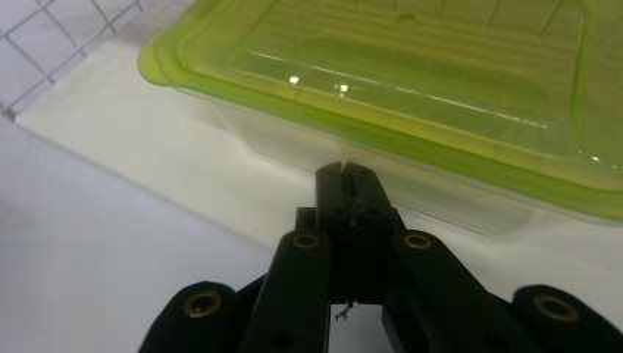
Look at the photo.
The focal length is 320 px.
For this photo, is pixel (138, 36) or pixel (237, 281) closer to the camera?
pixel (237, 281)
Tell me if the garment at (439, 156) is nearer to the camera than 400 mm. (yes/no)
I can't spot any garment.
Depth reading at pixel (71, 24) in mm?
241 mm
